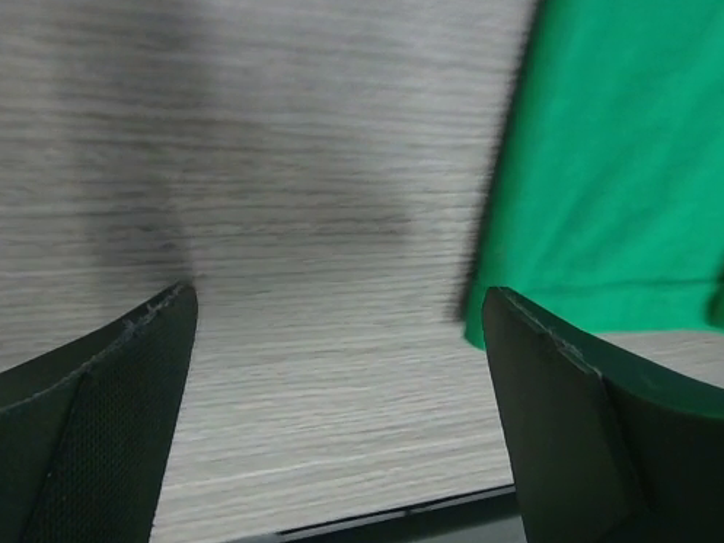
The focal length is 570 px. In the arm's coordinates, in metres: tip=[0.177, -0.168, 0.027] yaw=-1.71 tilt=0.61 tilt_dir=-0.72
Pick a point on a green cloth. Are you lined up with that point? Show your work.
Green cloth: at (657, 204)
Going straight down, the gripper lands at: (322, 271)
Offset right in the picture ≈ 0.122 m
Offset up in the picture ≈ 0.007 m
Picture right, in the arm's axes = (cos(yaw), sin(yaw)) = (cos(-1.71), sin(-1.71)) = (-0.139, -0.990)
Picture up, in the arm's axes = (-sin(yaw), cos(yaw)) = (0.990, -0.139)
Move = offset right * picture right + offset up * picture up = 0.122 * (-0.139, -0.990) + 0.007 * (0.990, -0.139) = (-0.010, -0.122) m
New position = tip + move = (0.177, -0.168) + (-0.010, -0.122) = (0.167, -0.290) m
Distance to move = sqrt((-0.010)^2 + (-0.122)^2) = 0.122 m
Lined up (within 0.02 m)? 0.122 >= 0.02, so no
